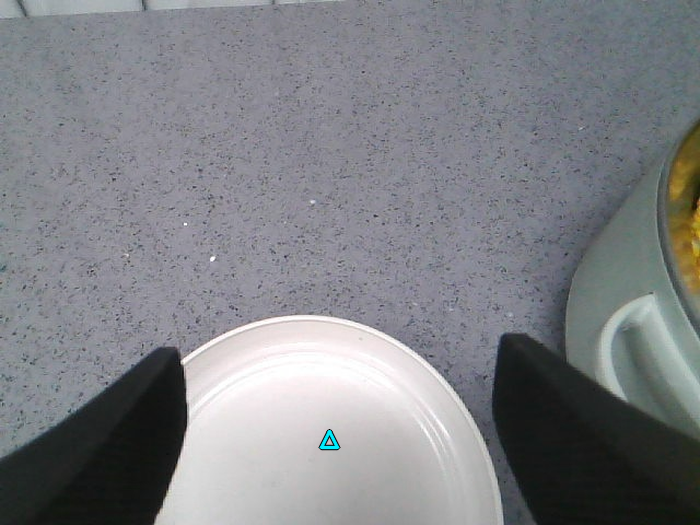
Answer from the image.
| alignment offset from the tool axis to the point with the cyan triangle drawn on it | 0 inches left; 6 inches down |
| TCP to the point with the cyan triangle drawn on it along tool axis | 5 inches |
